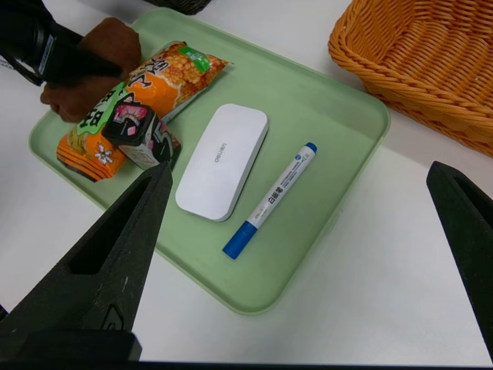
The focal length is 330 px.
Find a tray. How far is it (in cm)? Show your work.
Location: (320, 112)
Edge pixels: (176, 265), (271, 53)
Size in the image = sqrt((271 - 176)^2 + (265 - 53)^2) = 232 px
Real size: about 27.8 cm
Distance from the camera = focal length * real size / size in the image = 330 * 27.8 / 232 = 39.5 cm
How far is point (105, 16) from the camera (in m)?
0.505
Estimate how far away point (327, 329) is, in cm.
29.9
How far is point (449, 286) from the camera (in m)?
0.298
